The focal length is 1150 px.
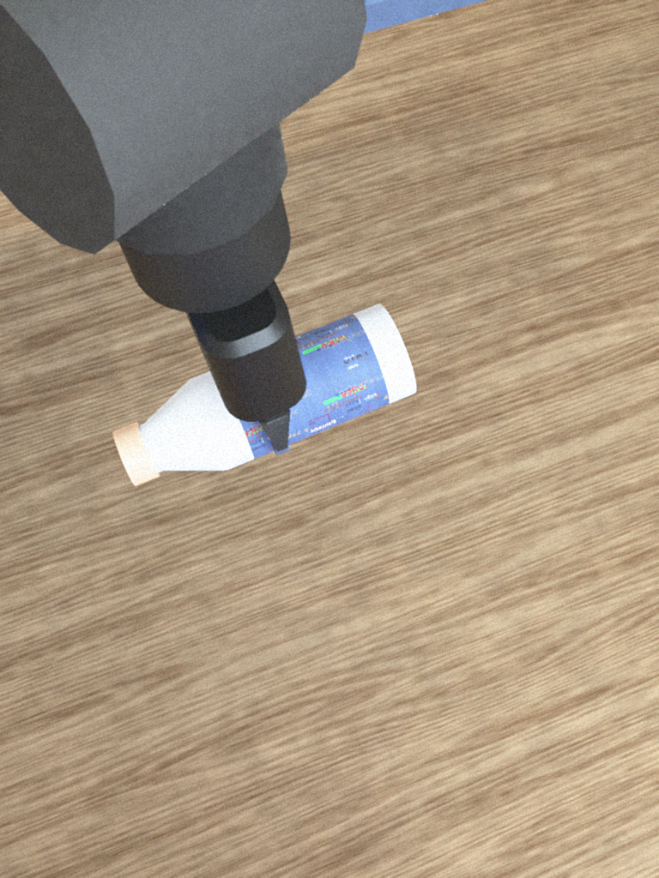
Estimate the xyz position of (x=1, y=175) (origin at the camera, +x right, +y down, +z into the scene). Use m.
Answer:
(-0.113, -0.091, 0.396)

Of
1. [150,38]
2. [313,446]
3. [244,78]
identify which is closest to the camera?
[150,38]

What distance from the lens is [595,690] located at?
1.371 metres

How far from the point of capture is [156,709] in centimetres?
135.4

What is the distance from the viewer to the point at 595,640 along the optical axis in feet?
4.610

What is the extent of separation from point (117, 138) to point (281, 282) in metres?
1.384

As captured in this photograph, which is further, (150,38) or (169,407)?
(169,407)

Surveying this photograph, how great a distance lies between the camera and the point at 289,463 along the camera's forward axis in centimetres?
153.8

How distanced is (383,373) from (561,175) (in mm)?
1357

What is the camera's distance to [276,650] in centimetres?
139.5

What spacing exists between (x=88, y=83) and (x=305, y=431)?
0.933 ft

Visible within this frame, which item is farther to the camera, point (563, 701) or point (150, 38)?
point (563, 701)

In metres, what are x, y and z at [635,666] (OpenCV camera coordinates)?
(0.369, 0.275, 1.388)

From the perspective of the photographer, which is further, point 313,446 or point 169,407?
point 313,446

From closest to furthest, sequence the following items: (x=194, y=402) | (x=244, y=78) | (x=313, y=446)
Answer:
(x=244, y=78) → (x=194, y=402) → (x=313, y=446)

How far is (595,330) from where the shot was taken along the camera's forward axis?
1.664 meters

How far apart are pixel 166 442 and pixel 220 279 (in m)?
0.146

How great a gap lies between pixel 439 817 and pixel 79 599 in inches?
20.01

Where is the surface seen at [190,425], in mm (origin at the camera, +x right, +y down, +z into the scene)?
(-68, -7, 569)

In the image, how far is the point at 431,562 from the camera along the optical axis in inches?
57.50

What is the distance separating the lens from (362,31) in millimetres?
388

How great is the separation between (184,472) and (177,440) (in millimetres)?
965

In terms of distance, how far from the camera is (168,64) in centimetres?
33.5
